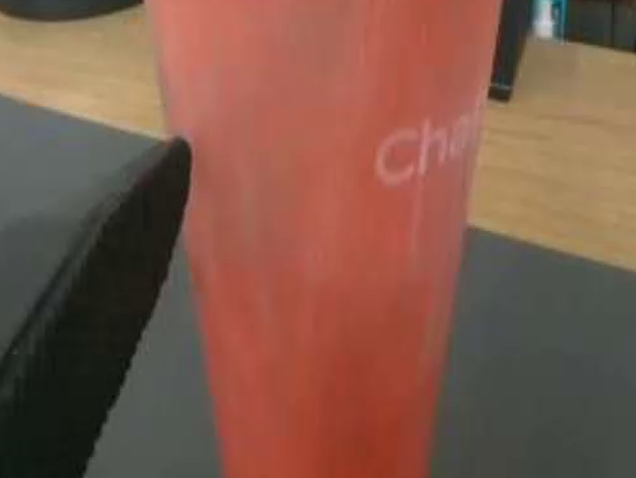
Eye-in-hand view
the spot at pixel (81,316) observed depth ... 9.0 centimeters
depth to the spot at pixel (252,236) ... 12.6 centimeters
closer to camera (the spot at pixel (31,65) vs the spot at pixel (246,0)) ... The spot at pixel (246,0)
